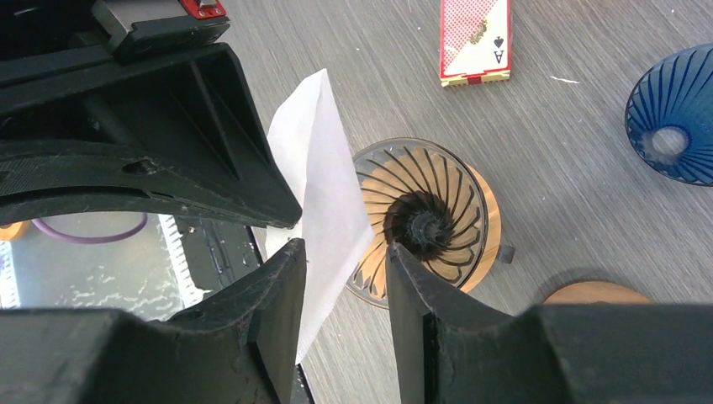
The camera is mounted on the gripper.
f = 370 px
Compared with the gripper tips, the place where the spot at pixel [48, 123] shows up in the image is higher.
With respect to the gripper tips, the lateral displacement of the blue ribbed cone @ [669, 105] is 24.8 cm right.
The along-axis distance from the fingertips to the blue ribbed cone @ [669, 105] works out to 15.5 cm.
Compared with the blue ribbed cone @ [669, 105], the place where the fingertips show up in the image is lower.
